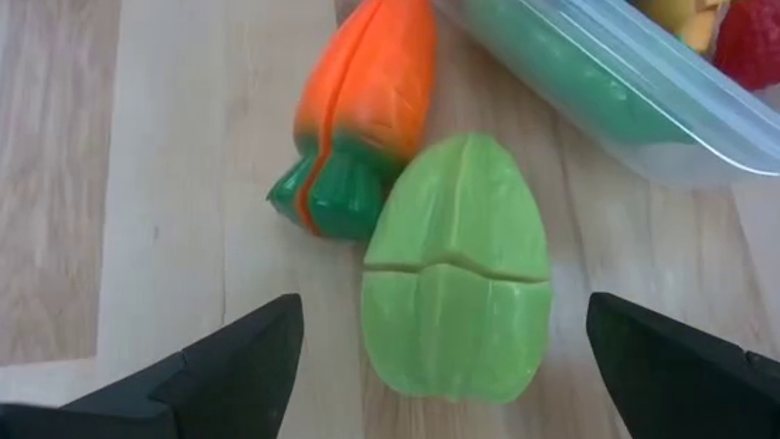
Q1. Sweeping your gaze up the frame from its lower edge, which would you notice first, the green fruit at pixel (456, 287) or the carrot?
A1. The green fruit

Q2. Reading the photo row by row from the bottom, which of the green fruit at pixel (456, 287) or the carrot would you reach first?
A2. The green fruit

